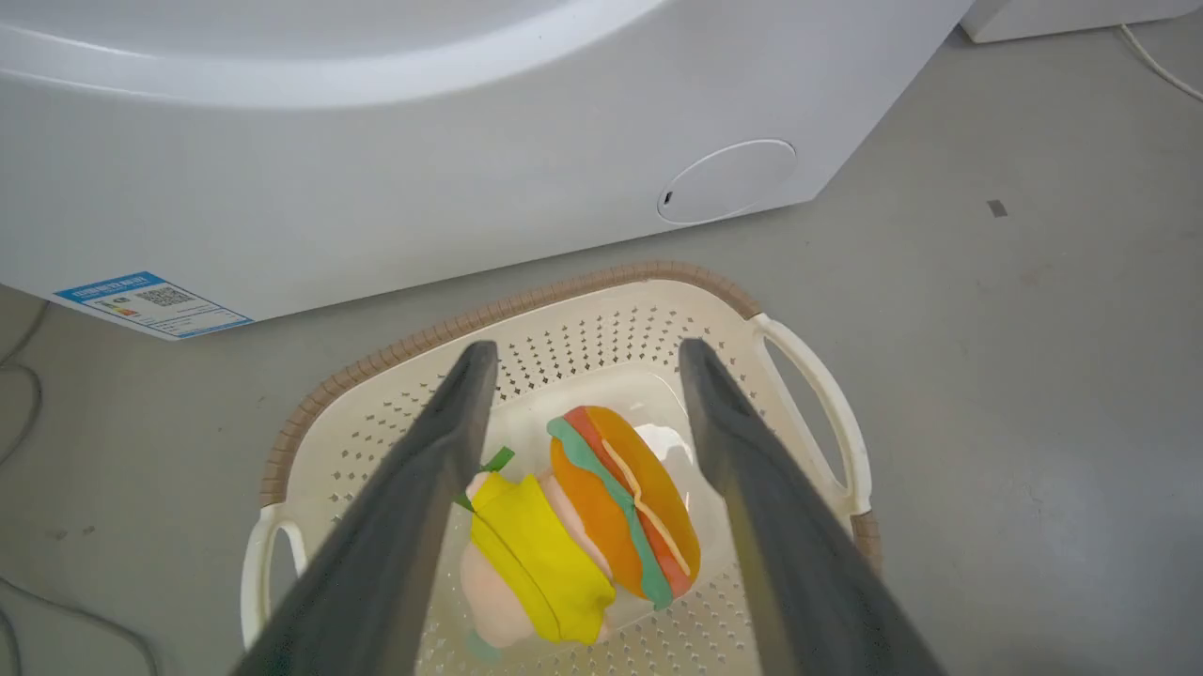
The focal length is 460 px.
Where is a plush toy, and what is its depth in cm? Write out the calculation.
Location: (583, 529)
Opposite edges: (463, 590), (670, 480)
Span in the image = √((670 − 463)² + (590 − 480)²) = 234 px
Real span ≈ 16.3 cm
Distance = focal length × real span ÷ span in the image = 460 × 16.3 ÷ 234 = 32.0 cm
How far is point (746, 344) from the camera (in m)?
0.287
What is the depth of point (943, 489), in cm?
38.8
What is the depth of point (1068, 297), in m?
0.446
